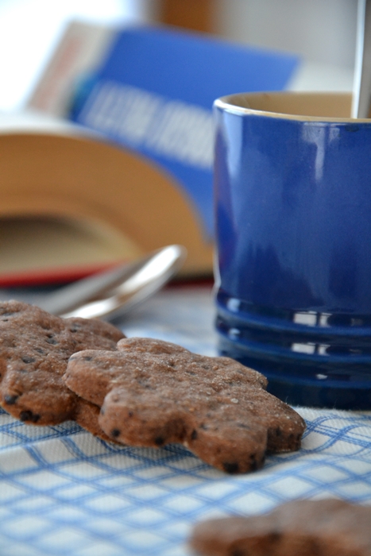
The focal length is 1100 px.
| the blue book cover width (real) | 100mm |
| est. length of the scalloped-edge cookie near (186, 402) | 57mm |
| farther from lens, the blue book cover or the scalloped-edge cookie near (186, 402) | the blue book cover |
